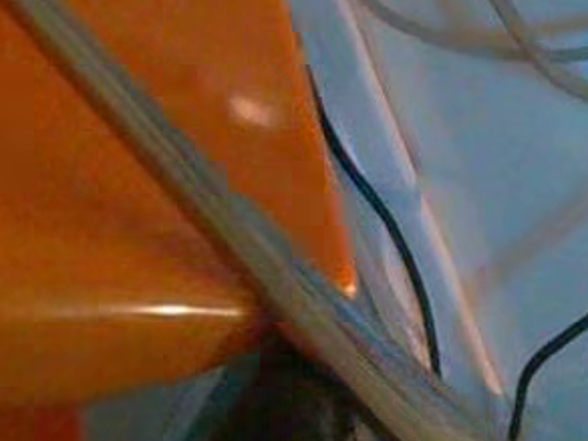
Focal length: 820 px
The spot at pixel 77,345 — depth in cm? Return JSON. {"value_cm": 7.5}
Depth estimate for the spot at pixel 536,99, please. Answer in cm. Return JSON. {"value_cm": 40.8}
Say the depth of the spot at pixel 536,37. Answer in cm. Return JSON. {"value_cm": 39.5}
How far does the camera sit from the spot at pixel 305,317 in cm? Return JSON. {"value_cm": 7.3}
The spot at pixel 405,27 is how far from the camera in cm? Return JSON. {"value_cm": 41.7}
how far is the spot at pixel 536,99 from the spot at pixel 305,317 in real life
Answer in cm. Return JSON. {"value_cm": 36.4}
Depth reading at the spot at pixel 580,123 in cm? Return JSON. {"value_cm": 40.4}
